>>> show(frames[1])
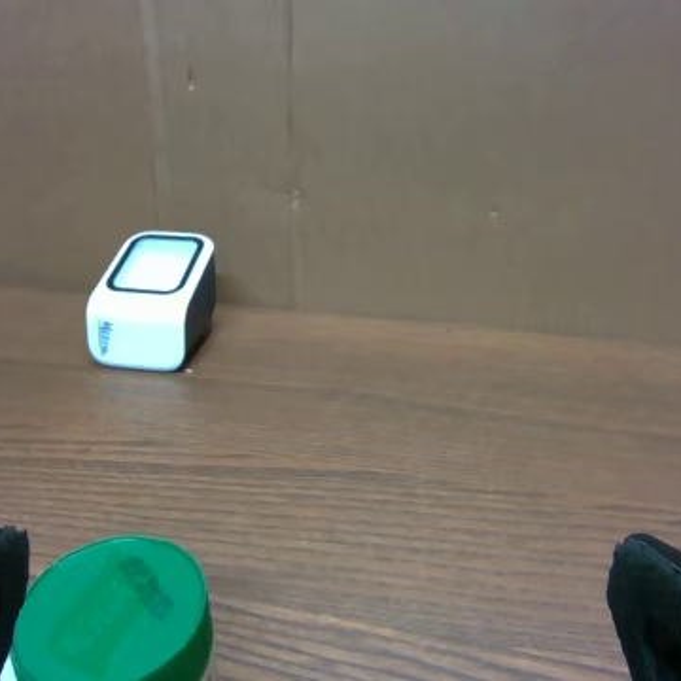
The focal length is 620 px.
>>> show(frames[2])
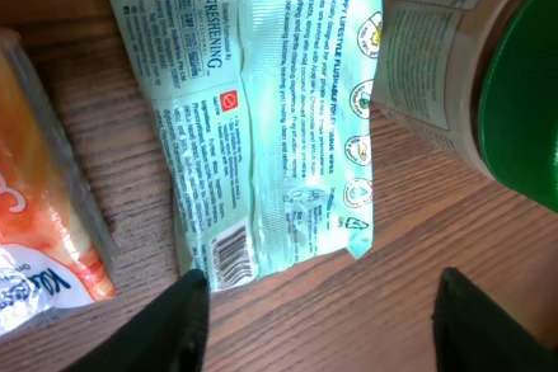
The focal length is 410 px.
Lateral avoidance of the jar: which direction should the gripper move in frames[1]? right
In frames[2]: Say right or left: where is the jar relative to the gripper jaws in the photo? right
